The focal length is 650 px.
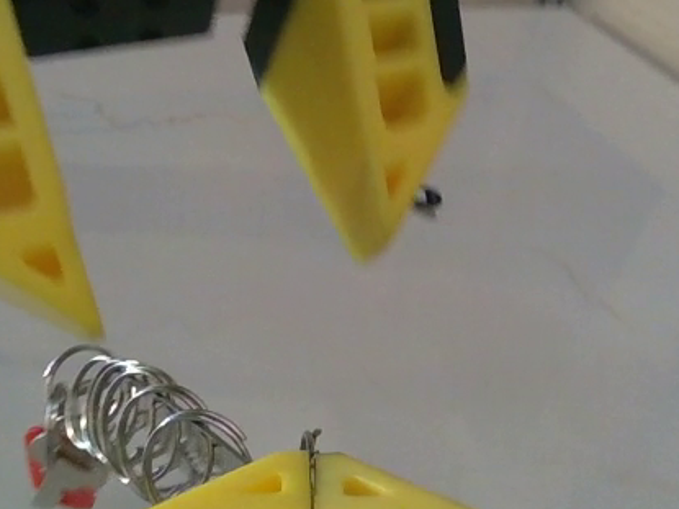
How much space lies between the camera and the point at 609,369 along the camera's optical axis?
358 millimetres

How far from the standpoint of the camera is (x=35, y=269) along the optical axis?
0.10 m

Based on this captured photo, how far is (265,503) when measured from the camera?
75mm

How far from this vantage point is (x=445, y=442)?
0.31 meters

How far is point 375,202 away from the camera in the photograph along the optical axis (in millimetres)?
125

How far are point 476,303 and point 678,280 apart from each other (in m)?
0.14

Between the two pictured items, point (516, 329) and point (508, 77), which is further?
point (508, 77)

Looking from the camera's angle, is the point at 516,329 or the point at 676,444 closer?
the point at 676,444

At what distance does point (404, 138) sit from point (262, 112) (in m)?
0.41

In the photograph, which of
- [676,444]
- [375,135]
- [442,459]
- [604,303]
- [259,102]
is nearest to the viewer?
[375,135]

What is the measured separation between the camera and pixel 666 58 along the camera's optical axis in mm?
716

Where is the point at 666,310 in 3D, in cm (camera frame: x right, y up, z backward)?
(19.9, -3.4, -40.1)

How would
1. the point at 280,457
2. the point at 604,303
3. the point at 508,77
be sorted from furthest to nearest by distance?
the point at 508,77
the point at 604,303
the point at 280,457

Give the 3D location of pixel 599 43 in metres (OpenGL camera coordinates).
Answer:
(0.286, 0.233, -0.720)

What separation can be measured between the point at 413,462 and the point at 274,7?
220 mm

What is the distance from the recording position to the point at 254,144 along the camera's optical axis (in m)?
0.48

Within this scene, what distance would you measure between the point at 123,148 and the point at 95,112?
5.6cm

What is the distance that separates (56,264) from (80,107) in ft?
1.44

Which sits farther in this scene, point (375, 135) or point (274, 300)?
point (274, 300)

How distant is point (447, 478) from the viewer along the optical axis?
295 millimetres

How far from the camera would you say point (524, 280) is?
40.5 cm

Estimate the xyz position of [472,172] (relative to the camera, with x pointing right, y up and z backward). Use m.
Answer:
(0.099, 0.062, -0.490)

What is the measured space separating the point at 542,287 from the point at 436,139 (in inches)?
11.70
